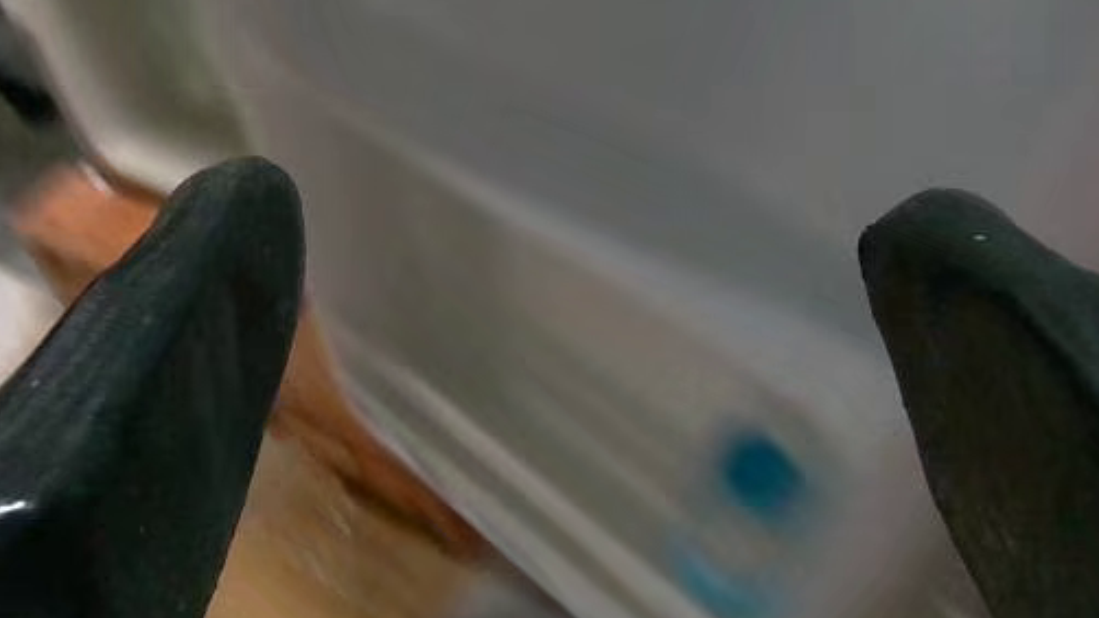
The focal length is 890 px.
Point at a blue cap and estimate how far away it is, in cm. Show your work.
Position in the image: (760, 476)
Edge pixels: (726, 444), (790, 508)
Size in the image = sqrt((790 - 726)^2 + (508 - 444)^2) = 91 px
Actual size: about 3.8 cm
Distance = focal length * actual size / size in the image = 890 * 3.8 / 91 = 37.2 cm
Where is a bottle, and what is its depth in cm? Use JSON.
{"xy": [736, 553], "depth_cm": 41.4}
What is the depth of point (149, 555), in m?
0.07
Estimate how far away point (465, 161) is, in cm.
36.0
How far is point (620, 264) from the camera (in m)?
0.32
